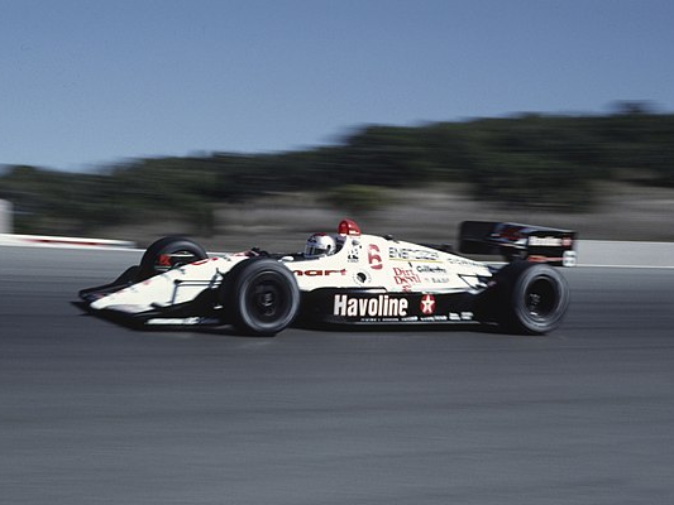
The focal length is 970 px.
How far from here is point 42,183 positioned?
84.5 ft

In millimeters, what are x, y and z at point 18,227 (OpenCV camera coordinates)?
(-7522, -582, 22972)

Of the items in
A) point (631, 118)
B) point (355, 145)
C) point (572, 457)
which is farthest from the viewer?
point (631, 118)

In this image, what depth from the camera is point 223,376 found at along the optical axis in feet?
20.6

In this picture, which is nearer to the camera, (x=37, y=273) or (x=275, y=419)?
(x=275, y=419)

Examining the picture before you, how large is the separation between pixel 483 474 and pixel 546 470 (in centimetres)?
34

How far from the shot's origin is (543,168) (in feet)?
94.7

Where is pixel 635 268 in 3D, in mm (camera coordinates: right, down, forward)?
(5422, 287, 17632)

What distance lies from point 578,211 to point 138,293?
20.9 m

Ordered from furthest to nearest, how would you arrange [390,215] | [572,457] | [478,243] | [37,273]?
[390,215] → [37,273] → [478,243] → [572,457]

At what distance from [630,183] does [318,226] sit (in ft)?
37.5

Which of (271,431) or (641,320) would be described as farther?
(641,320)

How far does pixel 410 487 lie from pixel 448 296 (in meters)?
4.46

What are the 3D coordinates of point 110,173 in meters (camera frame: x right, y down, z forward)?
(-6.10, -2.13, 26.22)

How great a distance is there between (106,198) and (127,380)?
64.7 ft

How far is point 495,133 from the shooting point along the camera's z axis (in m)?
37.1

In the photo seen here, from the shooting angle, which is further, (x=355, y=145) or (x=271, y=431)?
(x=355, y=145)

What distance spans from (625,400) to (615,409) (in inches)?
12.6

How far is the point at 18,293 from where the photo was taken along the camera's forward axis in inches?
404

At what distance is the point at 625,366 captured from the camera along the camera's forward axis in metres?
7.58

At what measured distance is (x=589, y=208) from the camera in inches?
1067

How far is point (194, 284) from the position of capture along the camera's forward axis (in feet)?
25.1

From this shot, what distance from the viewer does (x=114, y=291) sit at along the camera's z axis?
8.56 metres
